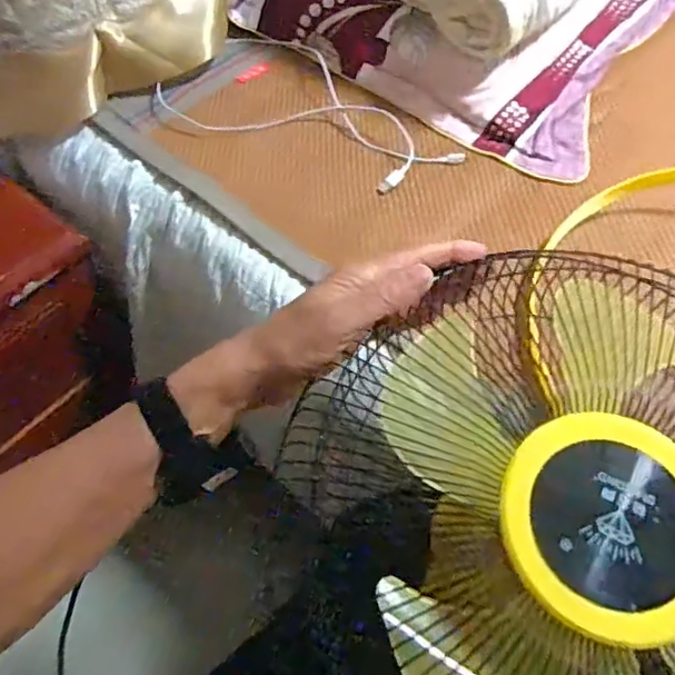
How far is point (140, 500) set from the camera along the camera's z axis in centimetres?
40.1

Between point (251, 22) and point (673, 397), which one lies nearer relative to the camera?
point (673, 397)

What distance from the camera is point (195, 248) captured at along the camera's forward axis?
2.172 feet

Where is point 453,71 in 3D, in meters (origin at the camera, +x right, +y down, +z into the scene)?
(0.133, -0.307, 0.695)

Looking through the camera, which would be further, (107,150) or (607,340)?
(107,150)

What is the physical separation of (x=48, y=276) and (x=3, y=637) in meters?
0.437

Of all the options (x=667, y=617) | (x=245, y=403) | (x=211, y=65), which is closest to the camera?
(x=667, y=617)

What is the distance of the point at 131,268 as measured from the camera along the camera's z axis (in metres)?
0.717

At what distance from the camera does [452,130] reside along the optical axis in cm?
71.1

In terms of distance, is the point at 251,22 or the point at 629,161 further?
the point at 251,22

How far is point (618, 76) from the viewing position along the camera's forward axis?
76.0 centimetres

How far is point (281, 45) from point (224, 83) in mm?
95

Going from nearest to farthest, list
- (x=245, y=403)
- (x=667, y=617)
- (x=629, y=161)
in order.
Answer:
(x=667, y=617)
(x=245, y=403)
(x=629, y=161)

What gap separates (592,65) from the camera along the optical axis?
0.727 m

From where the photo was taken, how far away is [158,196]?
26.73 inches

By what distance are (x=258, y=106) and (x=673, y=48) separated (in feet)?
1.710

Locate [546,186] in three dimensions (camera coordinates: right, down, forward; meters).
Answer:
(0.219, -0.163, 0.660)

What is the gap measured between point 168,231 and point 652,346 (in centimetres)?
47.9

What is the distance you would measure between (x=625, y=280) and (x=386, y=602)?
25.8 cm

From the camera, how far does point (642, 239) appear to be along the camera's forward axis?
2.016 ft

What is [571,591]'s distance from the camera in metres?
0.300

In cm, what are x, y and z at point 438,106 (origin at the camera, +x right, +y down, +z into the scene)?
(12.1, -27.9, 73.0)

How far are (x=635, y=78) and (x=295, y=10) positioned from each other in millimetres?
431
